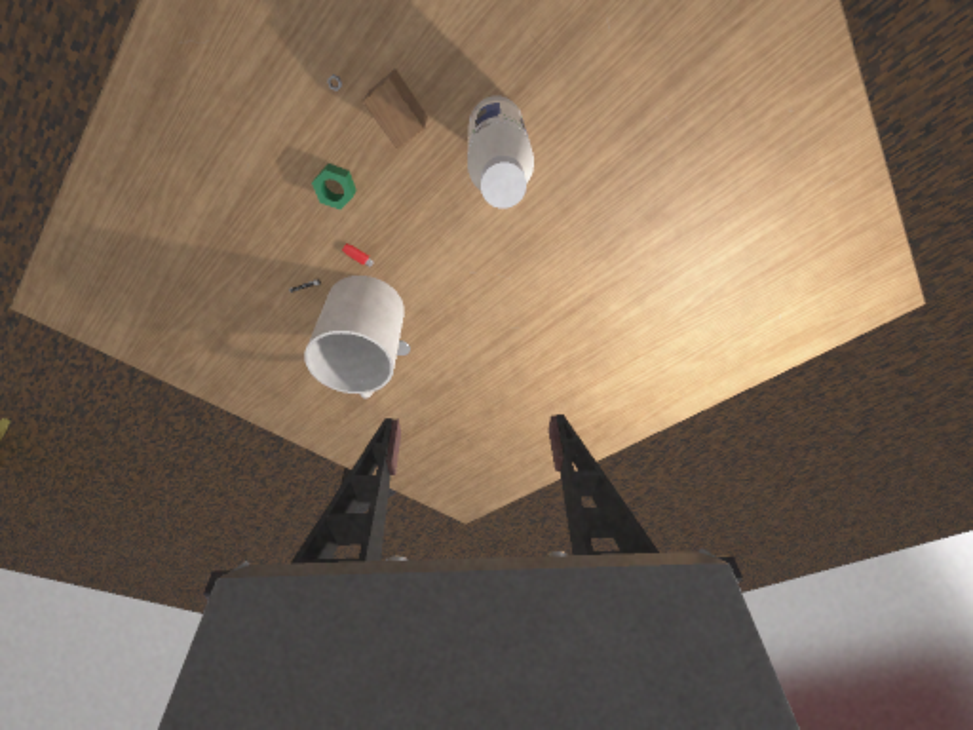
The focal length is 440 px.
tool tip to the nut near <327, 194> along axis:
0.32 m.
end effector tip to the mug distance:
0.39 m.
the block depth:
0.34 m.
